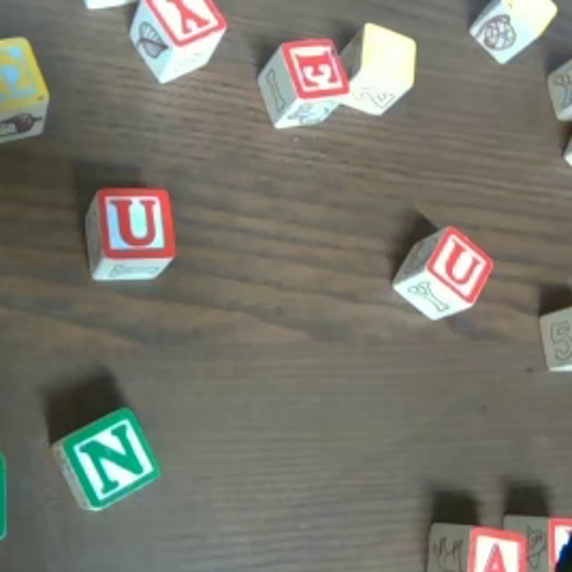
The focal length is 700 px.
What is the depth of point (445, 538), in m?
0.32
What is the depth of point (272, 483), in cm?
30.7
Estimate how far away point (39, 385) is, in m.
0.28
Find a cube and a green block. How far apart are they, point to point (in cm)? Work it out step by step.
Cube: pixel (131, 223), depth ≈ 28.1 cm
Green block: pixel (107, 457), depth ≈ 25.6 cm
Gap in the image plane ≈ 9.0 cm
Depth gap = 28.1 - 25.6 = 2.5 cm
Straight-line distance = sqrt(gap in the image plane^2 + depth gap^2) = sqrt(9.0^2 + 2.5^2) = 9.3 cm
